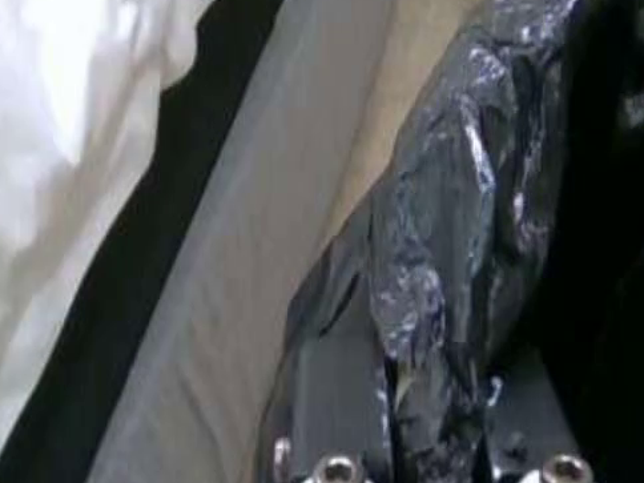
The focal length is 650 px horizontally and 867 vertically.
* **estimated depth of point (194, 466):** 54 cm.
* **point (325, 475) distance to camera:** 9 cm.
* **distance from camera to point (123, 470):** 46 cm.
